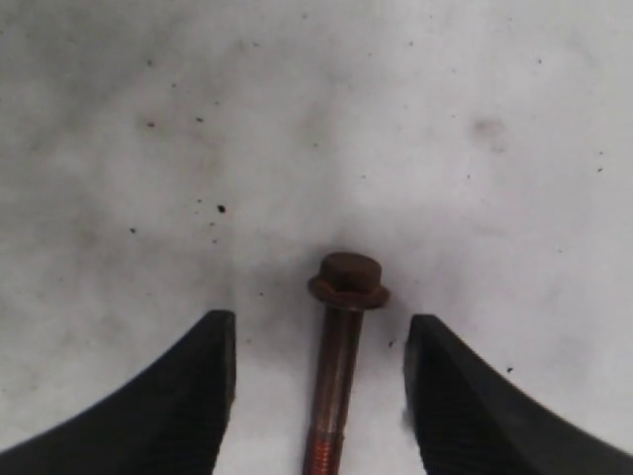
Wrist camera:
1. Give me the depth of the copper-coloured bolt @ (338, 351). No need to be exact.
about 5 in
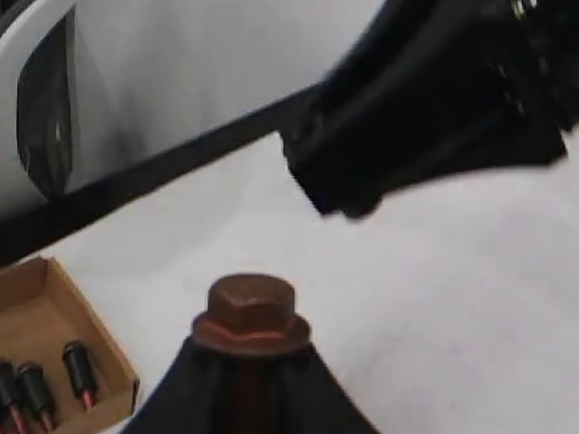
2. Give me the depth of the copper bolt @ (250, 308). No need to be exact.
about 4 in
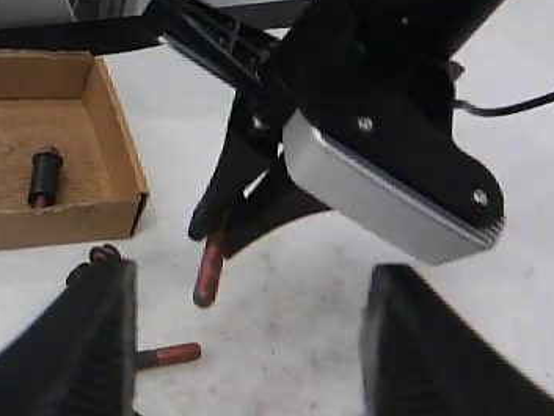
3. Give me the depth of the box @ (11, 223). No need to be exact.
about 18 in
